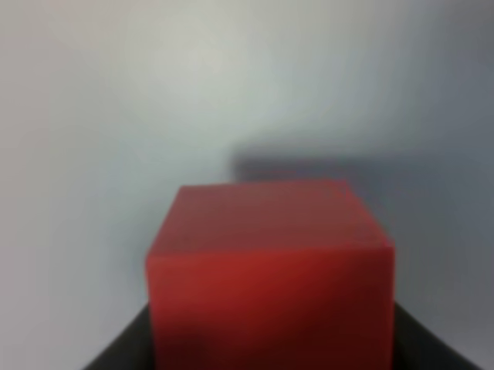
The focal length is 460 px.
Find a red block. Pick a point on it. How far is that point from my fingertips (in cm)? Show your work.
Where the fingertips would meet: pixel (263, 307), depth ~ 12.0 cm
Red block: pixel (270, 270), depth ~ 8.8 cm
Forward = object depth - fingertip depth = 8.8 - 12.0 = -3.2 cm
Right of the fingertips ~ 0.0 cm
Down from the fingertips ~ -1.5 cm
Straight-line distance = sqrt(forward**2 + right**2 + down**2) = sqrt((-3.2)**2 + 0.0**2 + (-1.5)**2) = 3.5 cm
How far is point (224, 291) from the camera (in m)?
0.089
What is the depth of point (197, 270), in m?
0.088
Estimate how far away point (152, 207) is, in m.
0.153
